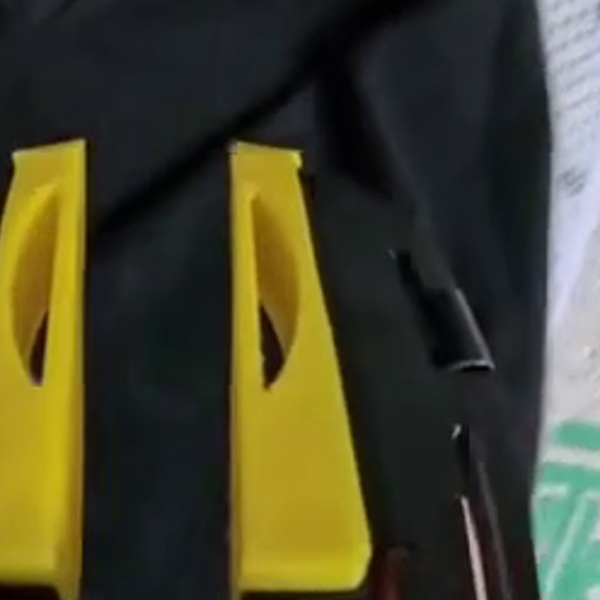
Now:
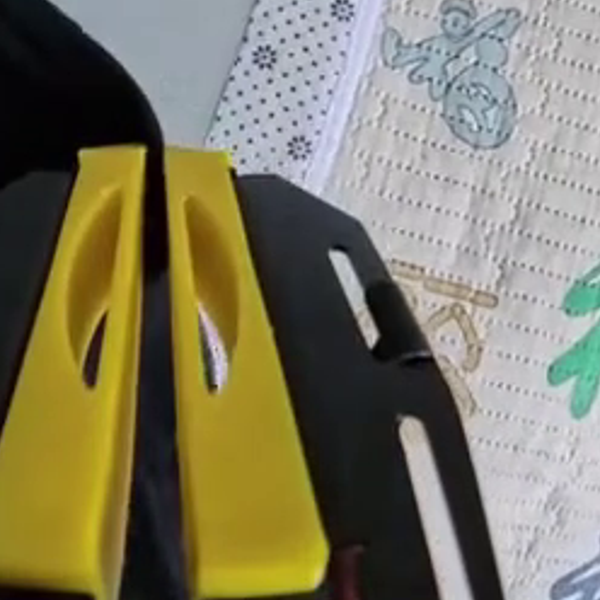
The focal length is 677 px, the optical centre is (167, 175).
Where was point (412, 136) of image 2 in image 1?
out of view
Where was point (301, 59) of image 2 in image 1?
out of view
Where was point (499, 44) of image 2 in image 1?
out of view
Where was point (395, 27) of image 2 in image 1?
out of view
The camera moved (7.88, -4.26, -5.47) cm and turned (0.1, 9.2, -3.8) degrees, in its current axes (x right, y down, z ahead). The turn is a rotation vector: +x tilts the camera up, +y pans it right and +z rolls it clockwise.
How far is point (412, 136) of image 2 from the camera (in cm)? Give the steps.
In image 1: out of view, so can't triangulate
Depth ≈ 31.2 cm
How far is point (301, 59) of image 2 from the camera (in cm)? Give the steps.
In image 1: out of view, so can't triangulate
Depth ≈ 31.5 cm
